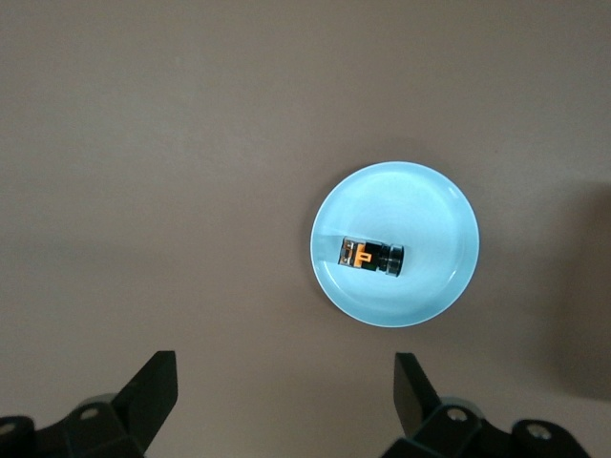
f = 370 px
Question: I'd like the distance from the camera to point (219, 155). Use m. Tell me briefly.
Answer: The camera is 0.421m from point (219, 155).

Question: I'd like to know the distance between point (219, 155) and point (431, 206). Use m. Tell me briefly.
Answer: It comes to 0.248m.

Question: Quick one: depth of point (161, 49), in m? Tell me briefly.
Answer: Around 0.407m.

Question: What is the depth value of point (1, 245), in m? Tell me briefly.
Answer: 0.439m.

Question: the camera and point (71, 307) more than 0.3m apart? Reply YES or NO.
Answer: YES

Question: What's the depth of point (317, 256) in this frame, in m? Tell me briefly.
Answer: Estimated at 0.425m.

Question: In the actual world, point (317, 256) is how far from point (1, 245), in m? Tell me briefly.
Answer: It's about 0.378m.

